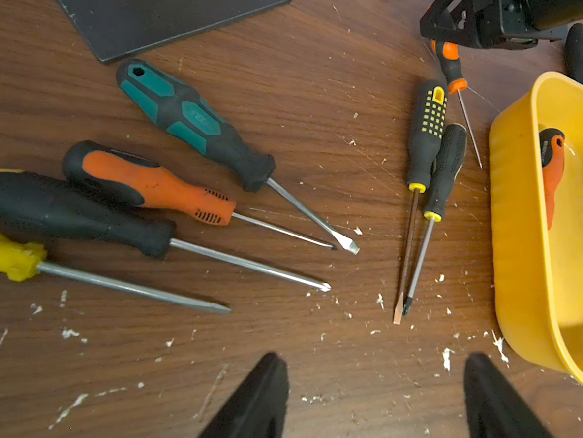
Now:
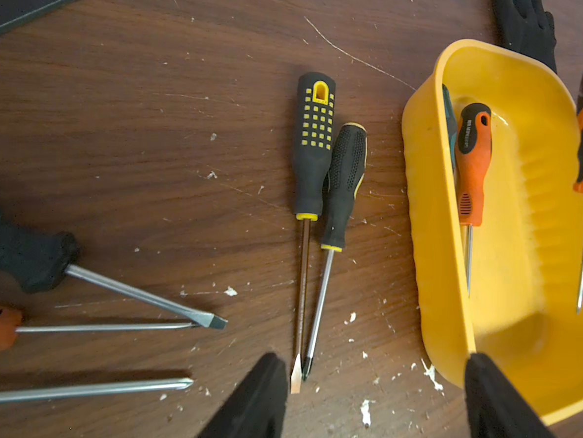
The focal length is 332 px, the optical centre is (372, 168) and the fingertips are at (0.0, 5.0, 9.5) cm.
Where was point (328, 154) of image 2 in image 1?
[439, 143]
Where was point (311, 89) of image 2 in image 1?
[431, 91]
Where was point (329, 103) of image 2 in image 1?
[443, 104]
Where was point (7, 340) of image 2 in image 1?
[228, 218]
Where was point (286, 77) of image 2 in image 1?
[406, 83]
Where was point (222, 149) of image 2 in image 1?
[360, 125]
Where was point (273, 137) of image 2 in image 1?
[395, 125]
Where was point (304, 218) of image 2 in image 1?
[416, 187]
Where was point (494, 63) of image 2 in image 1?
[573, 97]
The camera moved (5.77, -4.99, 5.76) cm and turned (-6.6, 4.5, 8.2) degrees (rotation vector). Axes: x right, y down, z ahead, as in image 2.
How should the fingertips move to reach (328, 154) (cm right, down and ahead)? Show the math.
Match in image 1: (439, 143)
Lens distortion: small
Corrected for the turn = (439, 143) rotated by (6.6, -4.5, -8.2) degrees = (406, 97)
Shift in x = 406 − 328 = 78 px
Pixels from centre = 406 − 372 = 34 px
Depth = (focal length × move right − pixels from centre × move ahead) ÷ shift = (332 × 5.77 − 34 × 5.76) ÷ 78 = (1915.64 − 195.84) ÷ 78 = 1719.8 ÷ 78 = 22.0 cm
Right of the camera = (x − centre x) × depth ÷ focal length = (328 − 372) × 22.0 ÷ 332 = -2.9 cm
Down from the camera = (y − centre y) × depth ÷ focal length = (154 − 168) × 22.0 ÷ 332 = -0.9 cm
From the fingertips = (right, down, depth) − fingertips = (-2.9, -0.9, 22.0) − (0.0, 5.0, 9.5) = (-2.9, -5.9, 12.5) cm
Between the fingers? no
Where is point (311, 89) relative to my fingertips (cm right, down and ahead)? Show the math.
Match in image 1: (431, 91)
Lens distortion: small
Corrected for the turn = (431, 91) rotated by (6.6, -4.5, -8.2) degrees = (391, 44)
Shift in x = 391 − 311 = 80 px
Pixels from centre = 391 − 372 = 19 px
Depth = (focal length × move right − pixels from centre × move ahead) ÷ shift = (332 × 5.77 − 19 × 5.76) ÷ 80 = (1915.64 − 109.44) ÷ 80 = 1806.2 ÷ 80 = 22.6 cm
Right of the camera ≈ -4.2 cm
Down from the camera ≈ -5.0 cm
From the fingertips = (right, down, depth) − fingertips = (-4.2, -5.0, 22.6) − (0.0, 5.0, 9.5) = (-4.2, -10.0, 13.1) cm
Between the fingers? no
